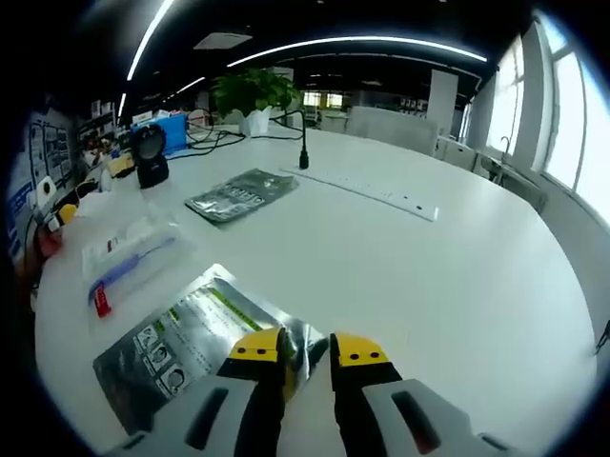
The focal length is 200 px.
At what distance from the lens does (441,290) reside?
0.505 ft

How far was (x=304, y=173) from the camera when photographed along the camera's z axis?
36.1 centimetres

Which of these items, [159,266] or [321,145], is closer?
[159,266]

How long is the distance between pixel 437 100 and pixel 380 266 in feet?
16.730

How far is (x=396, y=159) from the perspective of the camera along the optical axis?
53.2cm

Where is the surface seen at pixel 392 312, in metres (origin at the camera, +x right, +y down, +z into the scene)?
(0.057, 0.058, 0.138)

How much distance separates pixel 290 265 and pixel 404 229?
0.144 m

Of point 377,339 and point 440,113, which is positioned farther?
point 440,113

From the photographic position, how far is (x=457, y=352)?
4.06 inches

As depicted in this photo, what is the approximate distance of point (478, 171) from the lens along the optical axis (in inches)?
62.43

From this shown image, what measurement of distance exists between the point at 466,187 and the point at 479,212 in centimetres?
17.2

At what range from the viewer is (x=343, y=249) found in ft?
0.640

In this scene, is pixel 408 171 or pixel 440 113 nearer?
pixel 408 171

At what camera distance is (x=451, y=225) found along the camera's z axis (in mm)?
250

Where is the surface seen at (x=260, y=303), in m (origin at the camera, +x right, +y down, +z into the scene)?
(-0.040, 0.048, 0.134)

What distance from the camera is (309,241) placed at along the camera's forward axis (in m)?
0.203

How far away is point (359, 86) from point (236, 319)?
18.652 feet
